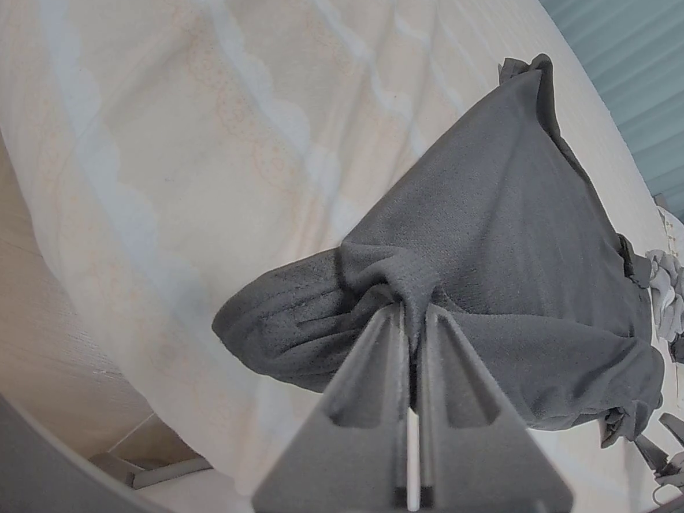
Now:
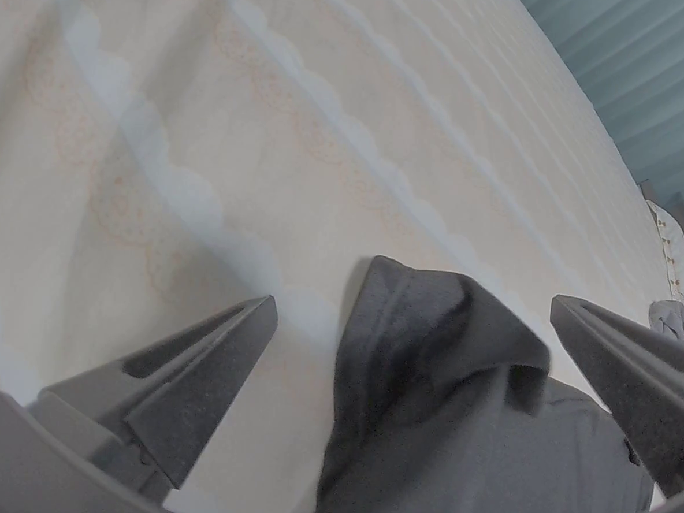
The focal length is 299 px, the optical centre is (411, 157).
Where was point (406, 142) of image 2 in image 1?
[499, 51]
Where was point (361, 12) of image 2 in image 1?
[476, 3]
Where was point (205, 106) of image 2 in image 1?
[448, 11]
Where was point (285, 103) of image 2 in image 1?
[465, 21]
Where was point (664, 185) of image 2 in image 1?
[675, 200]
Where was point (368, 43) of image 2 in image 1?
[481, 15]
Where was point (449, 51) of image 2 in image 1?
[510, 32]
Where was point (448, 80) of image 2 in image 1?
[511, 42]
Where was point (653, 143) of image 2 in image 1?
[664, 158]
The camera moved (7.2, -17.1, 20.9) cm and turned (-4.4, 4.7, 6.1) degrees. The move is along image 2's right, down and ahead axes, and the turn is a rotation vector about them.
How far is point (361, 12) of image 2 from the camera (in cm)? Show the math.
Same point in image 1: (476, 3)
Lens distortion: too large to triangulate
Depth ≈ 19.3 cm
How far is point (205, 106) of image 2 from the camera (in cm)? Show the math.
Same point in image 1: (448, 11)
Lens distortion: too large to triangulate
Depth ≈ 9.4 cm
